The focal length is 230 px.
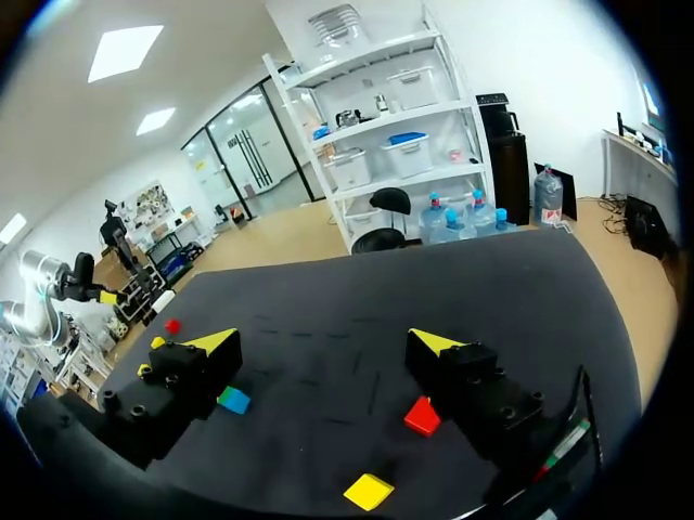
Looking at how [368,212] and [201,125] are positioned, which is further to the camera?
[201,125]

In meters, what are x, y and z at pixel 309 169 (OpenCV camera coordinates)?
(-0.339, -1.307, 3.458)

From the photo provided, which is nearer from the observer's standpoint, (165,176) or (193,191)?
(165,176)

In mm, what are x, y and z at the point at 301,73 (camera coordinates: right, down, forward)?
(-246, -1522, 1499)

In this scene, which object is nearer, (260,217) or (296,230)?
(296,230)

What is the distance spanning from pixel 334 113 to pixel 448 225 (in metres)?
1.345

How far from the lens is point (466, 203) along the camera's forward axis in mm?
1166

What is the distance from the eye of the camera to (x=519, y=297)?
0.240m

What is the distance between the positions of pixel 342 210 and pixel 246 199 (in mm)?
3103

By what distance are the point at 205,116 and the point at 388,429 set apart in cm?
473.8

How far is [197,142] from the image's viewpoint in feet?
12.008

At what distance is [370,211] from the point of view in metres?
1.569

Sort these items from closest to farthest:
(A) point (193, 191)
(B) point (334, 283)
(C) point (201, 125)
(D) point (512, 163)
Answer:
(B) point (334, 283)
(D) point (512, 163)
(C) point (201, 125)
(A) point (193, 191)

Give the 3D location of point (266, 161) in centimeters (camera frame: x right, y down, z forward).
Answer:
(-110.1, -153.5, 358.6)

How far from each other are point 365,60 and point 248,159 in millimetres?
3037

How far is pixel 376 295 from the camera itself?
37.2 centimetres

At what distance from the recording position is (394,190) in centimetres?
116.2

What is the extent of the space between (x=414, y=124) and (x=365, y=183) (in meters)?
0.629

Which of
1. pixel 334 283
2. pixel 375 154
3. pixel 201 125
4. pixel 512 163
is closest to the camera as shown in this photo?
pixel 334 283

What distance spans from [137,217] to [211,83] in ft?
8.596

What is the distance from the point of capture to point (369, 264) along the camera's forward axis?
1.479ft

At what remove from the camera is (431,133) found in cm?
143.9

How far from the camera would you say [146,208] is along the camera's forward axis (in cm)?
317.9
